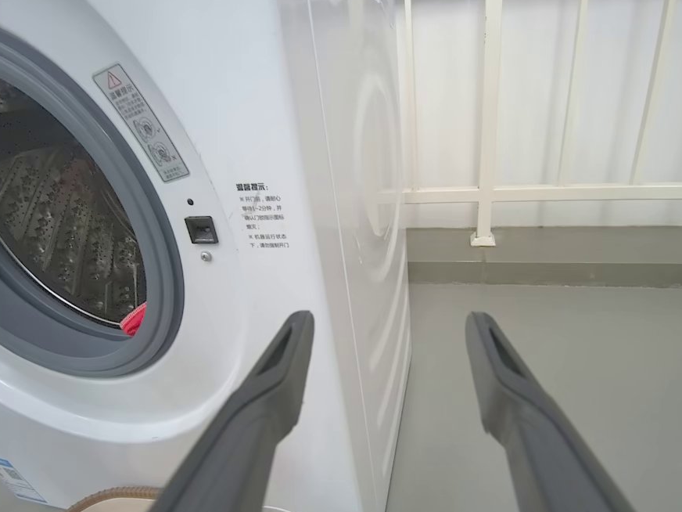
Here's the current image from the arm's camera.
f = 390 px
**Question:** Give me the range from the camera to the white railing at (487, 191).
A) 46.2 inches
B) 70.5 inches
**Answer:** A)

**Question:** is point (523, 221) more distant from the lens than point (190, 136)
A) No
B) Yes
**Answer:** B)

**Question:** Point (638, 423) is further than point (149, 382) by how much?
A) 4.1 inches
B) 26.2 inches
C) 7.6 inches
D) 14.1 inches
**Answer:** C)

**Question:** How much distance separates the camera from point (297, 204)?
A) 6.5 inches
B) 10.7 inches
**Answer:** B)

**Question:** How far is point (647, 37) from me, looking through this camera?
A) 81.6 inches
B) 19.8 inches
C) 165.8 inches
D) 40.2 inches
**Answer:** D)

